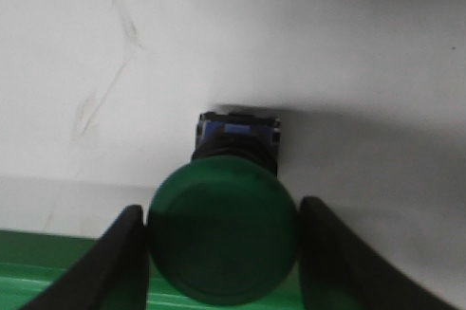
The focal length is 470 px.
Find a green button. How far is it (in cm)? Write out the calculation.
Location: (222, 218)
Opposite edges: (222, 156), (222, 304)
Size in pixels = 304 - 156 = 148 px
Physical size ~ 3.7 cm
Depth = focal length * physical size / size in pixels = 470 * 3.7 / 148 = 11.8 cm
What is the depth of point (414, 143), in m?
0.183
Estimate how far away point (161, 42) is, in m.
0.185
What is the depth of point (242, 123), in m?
0.166
